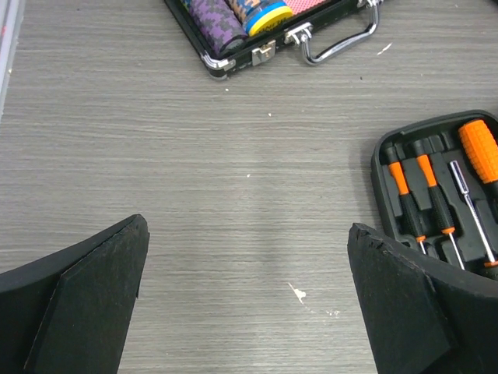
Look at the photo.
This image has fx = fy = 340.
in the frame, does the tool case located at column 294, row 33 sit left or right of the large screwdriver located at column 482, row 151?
Left
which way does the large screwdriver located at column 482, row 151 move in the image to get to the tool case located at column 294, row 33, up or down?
Up
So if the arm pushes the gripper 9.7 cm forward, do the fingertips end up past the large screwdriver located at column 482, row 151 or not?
Nope
